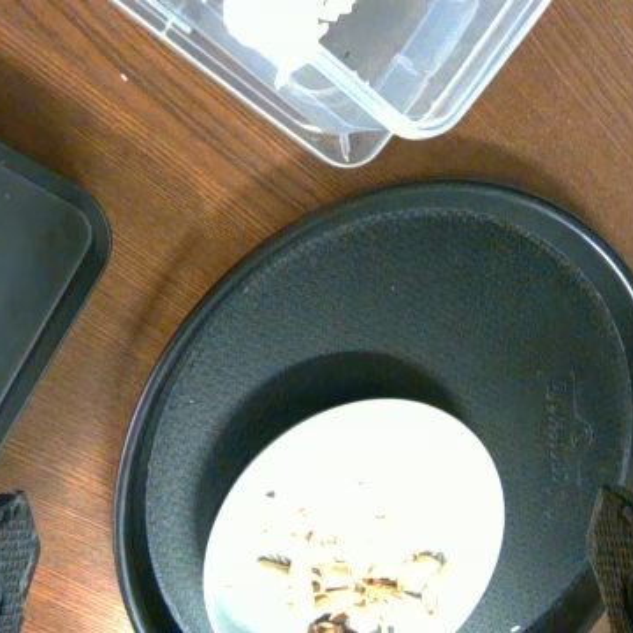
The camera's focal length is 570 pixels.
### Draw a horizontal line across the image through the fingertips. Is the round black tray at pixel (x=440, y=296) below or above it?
Above

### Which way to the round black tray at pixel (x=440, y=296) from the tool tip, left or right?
Right

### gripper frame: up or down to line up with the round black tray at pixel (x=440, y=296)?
Down

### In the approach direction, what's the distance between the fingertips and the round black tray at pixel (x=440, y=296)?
0.238 m

